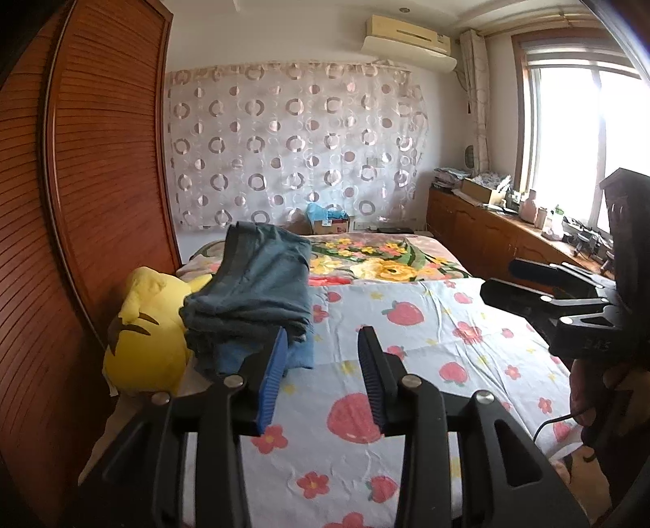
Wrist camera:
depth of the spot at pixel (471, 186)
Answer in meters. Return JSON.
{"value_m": 1.667}

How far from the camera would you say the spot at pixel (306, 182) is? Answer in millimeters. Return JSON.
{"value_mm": 2027}

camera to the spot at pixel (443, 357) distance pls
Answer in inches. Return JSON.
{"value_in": 14.1}

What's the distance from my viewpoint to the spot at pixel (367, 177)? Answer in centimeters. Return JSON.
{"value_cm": 205.9}

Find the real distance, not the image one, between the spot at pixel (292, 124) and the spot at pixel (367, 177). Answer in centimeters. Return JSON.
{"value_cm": 78.9}

